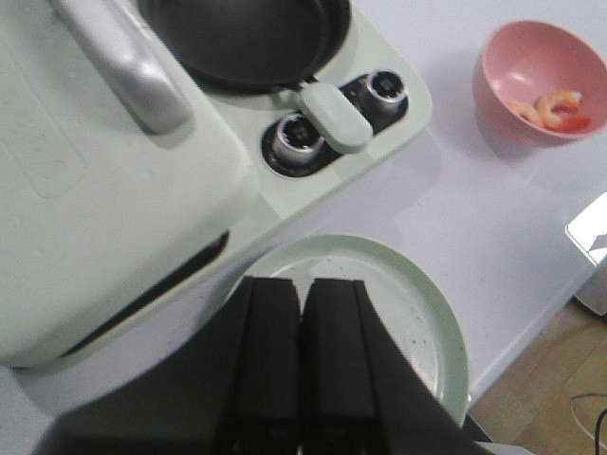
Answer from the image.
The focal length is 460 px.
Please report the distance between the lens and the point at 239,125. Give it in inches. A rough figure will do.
13 in
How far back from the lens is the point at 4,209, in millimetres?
230 mm
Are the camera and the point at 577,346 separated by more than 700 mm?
Yes
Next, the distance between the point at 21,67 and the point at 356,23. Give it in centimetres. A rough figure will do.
27 cm
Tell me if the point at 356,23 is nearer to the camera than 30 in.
Yes
